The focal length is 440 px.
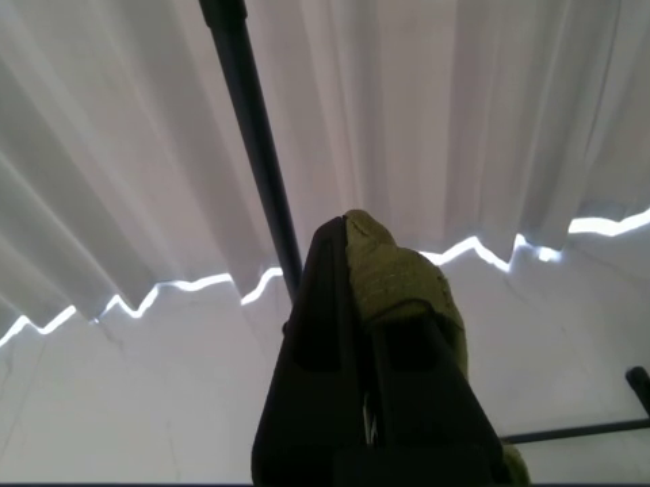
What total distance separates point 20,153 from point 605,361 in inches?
60.67

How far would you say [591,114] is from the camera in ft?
3.415

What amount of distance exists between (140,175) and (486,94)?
870mm

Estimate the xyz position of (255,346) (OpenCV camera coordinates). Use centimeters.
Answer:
(-20.6, 30.9, 130.3)

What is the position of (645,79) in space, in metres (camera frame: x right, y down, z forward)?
(0.741, -0.381, 1.033)

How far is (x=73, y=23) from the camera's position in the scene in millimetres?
829

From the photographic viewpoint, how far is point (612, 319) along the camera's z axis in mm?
1212

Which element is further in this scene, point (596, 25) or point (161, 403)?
point (161, 403)

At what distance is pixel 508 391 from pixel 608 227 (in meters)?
0.654

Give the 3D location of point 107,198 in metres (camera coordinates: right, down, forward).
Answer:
(-0.589, -0.123, 1.173)

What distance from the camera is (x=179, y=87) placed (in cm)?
94.7

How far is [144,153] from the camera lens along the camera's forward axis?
105.9 centimetres

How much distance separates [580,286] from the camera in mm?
1292

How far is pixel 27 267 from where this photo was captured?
1240mm

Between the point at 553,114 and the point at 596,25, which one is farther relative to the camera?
the point at 553,114

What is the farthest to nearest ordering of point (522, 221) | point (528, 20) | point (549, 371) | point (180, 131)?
point (522, 221), point (549, 371), point (180, 131), point (528, 20)

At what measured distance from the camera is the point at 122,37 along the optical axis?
83.3cm

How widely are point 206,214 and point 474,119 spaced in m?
0.719

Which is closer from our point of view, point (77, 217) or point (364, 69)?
point (364, 69)

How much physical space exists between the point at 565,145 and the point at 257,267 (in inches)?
36.26

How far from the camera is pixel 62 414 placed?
1.237 m

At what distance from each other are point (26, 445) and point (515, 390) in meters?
1.336

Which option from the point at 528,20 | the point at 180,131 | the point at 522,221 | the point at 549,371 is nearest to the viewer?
the point at 528,20
